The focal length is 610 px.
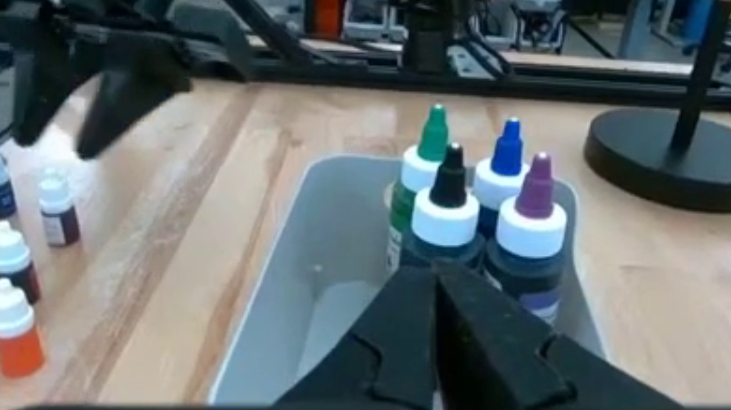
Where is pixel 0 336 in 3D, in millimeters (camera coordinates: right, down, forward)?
(-163, 59, 276)

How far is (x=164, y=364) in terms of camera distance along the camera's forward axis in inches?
11.85

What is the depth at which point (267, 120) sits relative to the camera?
1.873 feet

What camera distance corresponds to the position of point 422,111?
0.61 m

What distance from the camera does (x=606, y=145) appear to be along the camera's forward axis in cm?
49.8

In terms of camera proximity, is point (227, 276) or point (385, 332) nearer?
point (385, 332)

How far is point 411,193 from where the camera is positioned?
0.29m

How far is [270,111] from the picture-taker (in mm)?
590

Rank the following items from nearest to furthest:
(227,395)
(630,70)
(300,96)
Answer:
(227,395), (300,96), (630,70)

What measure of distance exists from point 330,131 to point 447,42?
0.19 meters

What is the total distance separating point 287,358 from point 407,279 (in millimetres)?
195

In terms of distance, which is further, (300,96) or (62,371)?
(300,96)

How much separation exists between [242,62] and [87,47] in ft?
0.34

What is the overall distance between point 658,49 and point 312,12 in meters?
2.04

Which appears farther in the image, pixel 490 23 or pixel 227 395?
pixel 490 23

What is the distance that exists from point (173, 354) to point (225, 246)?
97 millimetres

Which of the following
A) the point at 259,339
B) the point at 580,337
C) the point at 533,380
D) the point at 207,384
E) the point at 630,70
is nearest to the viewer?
the point at 533,380

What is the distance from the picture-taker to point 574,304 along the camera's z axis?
10.73 inches

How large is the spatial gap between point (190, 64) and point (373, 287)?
0.563 feet

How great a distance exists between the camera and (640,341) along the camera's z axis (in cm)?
33.2

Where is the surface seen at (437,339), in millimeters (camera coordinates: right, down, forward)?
(11, 20, 90)

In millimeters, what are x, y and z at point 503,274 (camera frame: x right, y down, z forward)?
(57, 29, 255)

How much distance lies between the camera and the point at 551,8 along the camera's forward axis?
209.2cm
